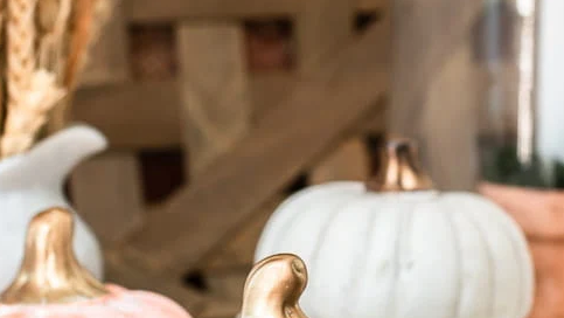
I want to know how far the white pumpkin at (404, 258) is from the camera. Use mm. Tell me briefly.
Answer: It's 693 millimeters away.
